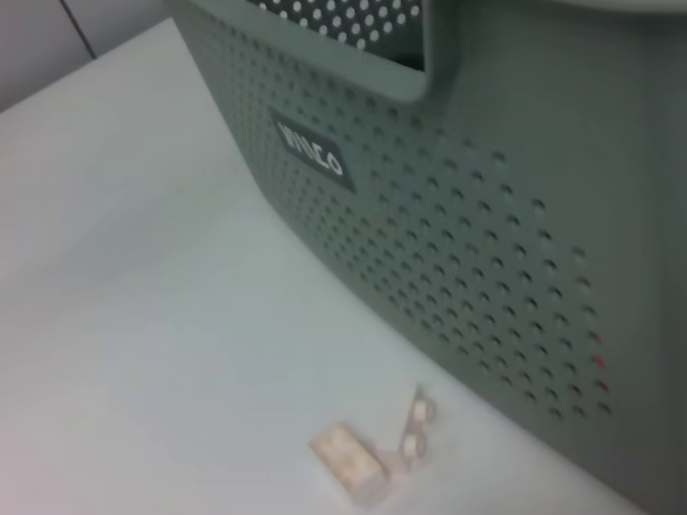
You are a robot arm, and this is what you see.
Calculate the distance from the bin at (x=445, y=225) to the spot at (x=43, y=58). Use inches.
Roughly 23.3 inches in a straight line.

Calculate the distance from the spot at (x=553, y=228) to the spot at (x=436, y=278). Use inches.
Roughly 3.0 inches in a straight line.

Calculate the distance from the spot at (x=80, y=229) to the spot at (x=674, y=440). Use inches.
Roughly 15.3 inches in a straight line.

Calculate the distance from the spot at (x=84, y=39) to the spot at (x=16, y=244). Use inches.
Roughly 11.3 inches in a straight line.

